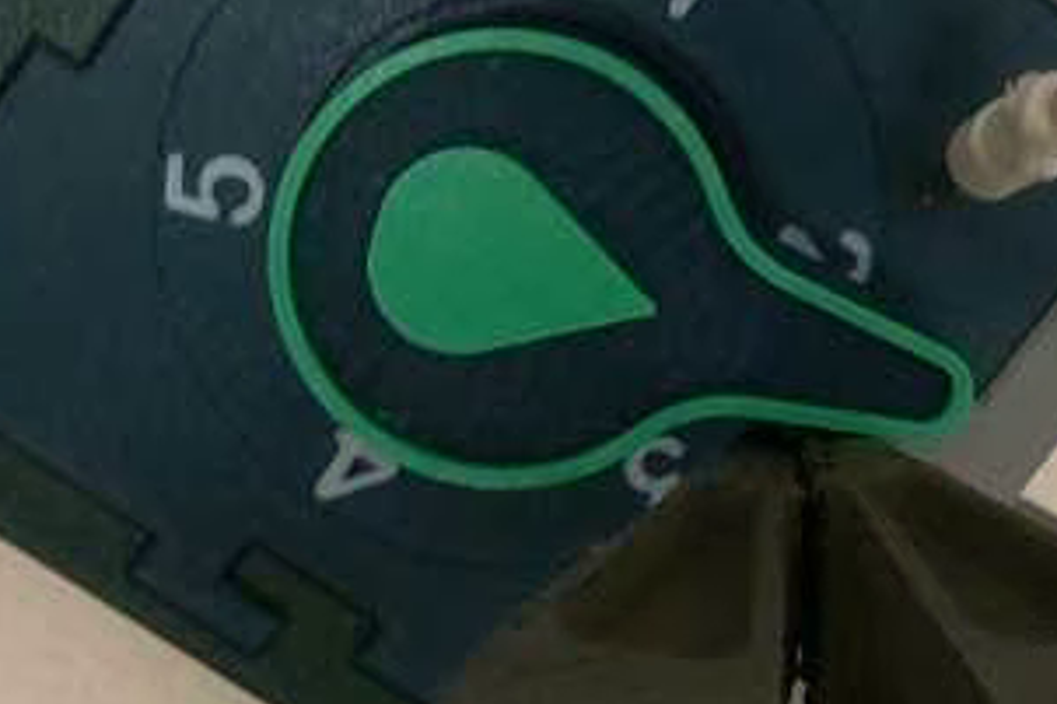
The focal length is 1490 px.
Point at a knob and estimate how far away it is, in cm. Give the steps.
Location: (509, 267)
Edge pixels: (578, 37), (635, 450)
Size in the image = √((635 - 578)² + (450 - 37)²) = 417 px
Actual size ≈ 3.7 cm
Depth = focal length × actual size / size in the image = 1490 × 3.7 / 417 = 13.2 cm
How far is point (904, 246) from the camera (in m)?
0.152
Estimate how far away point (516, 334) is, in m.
0.131
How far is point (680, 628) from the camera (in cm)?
9.0
